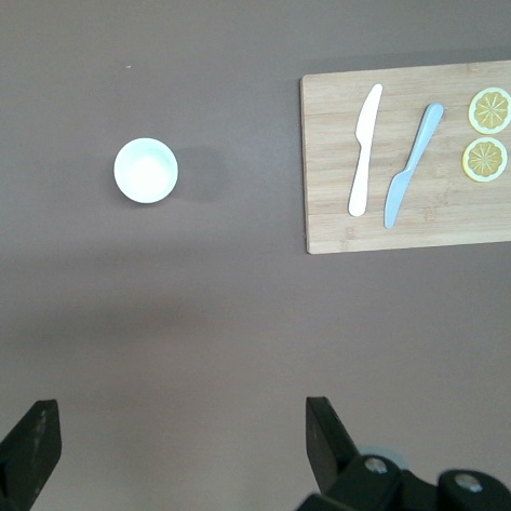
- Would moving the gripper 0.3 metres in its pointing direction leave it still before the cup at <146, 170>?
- yes
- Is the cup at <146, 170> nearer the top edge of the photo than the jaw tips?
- yes
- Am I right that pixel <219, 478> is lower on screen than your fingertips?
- yes
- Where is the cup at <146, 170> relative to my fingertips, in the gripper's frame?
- left: 6.9 centimetres, up: 12.4 centimetres and forward: 40.6 centimetres
